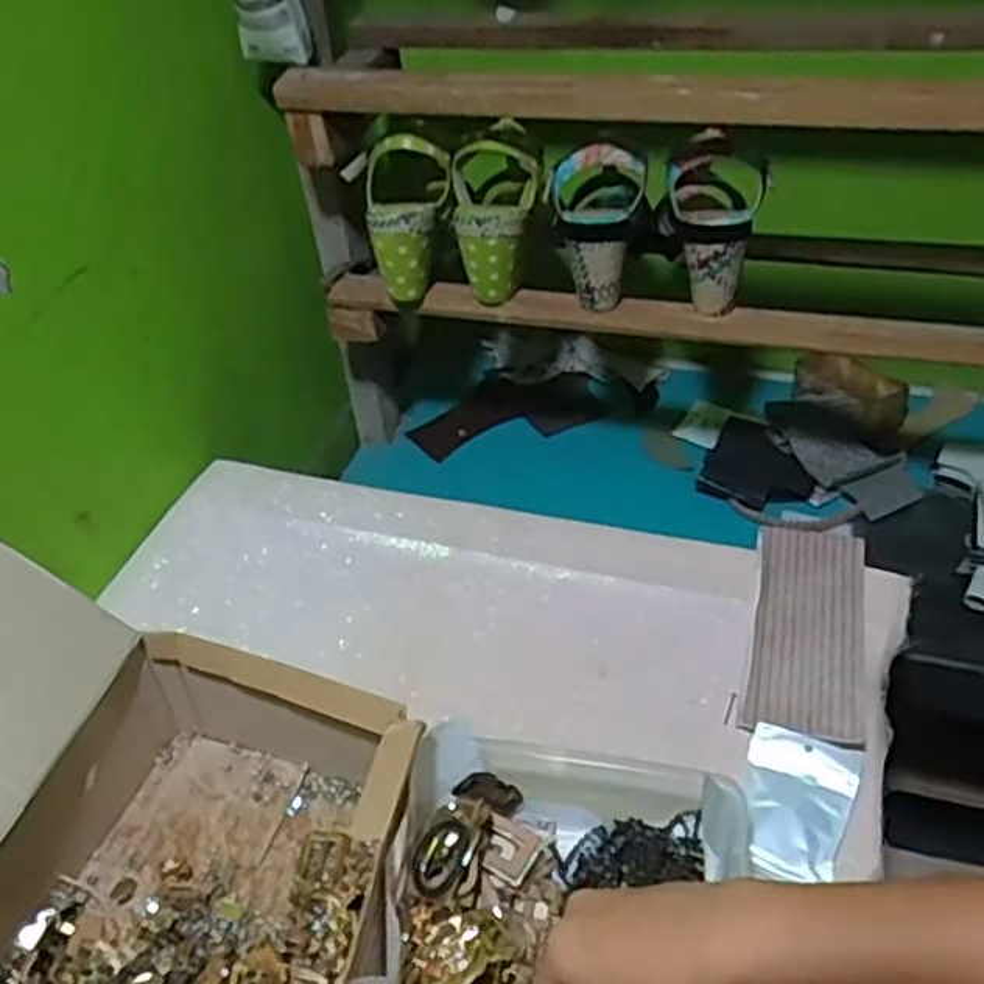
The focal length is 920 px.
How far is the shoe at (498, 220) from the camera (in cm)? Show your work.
Edges: (511, 145), (478, 301)
Physical size across the line of sight ≈ 14.3 cm
Apparent size = sqrt((511 - 478)^2 + (301 - 145)^2) = 159 px
Depth = focal length * physical size / apparent size = 920 * 14.3 / 159 = 82.7 cm
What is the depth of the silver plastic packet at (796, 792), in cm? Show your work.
Edges: (799, 732), (799, 882)
Physical size across the line of sight ≈ 9.4 cm
Apparent size = 882 - 732 = 150 px
Depth = focal length * physical size / apparent size = 920 * 9.4 / 150 = 57.7 cm
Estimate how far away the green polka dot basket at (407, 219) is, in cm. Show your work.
Edges: (406, 133), (406, 306)
Physical size across the line of sight ≈ 15.8 cm
Apparent size = 306 - 133 = 173 px
Depth = focal length * physical size / apparent size = 920 * 15.8 / 173 = 84.0 cm
